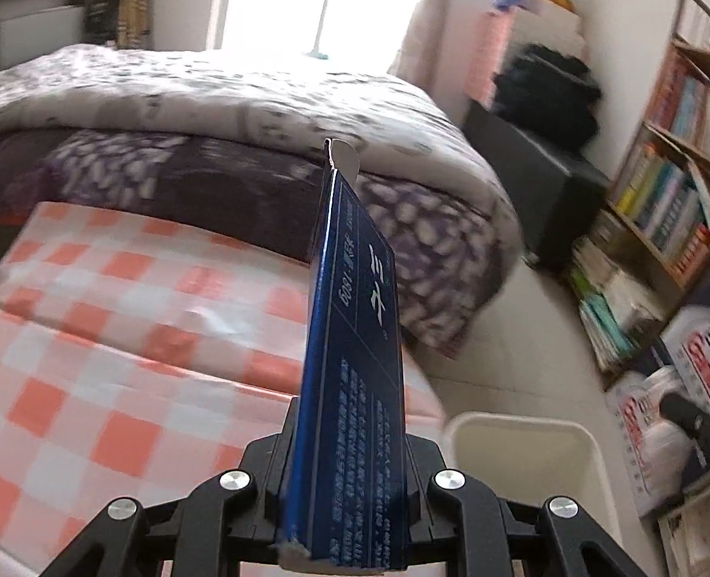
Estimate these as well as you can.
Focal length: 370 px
**Checking: how far is the point at <652, 412> from my camera right now?**
0.622 m.

**0.92 m: is the quilted bed seen at <204, 117> farther than that from the camera? (Y/N)**
N.

**Is the distance from the camera to the point at <221, 293> smaller than the distance from the camera to the point at <389, 551>? (Y/N)**
N.

**Quick one: the point at <399, 536> or the point at <287, 176>, which is farther out from the camera?**
The point at <287, 176>.

**Which is the far one, the point at <570, 300> or the point at <539, 335>?**
The point at <570, 300>.

**How far off is the quilted bed seen at <204, 117> from the point at <539, 335>?**
0.961 m.

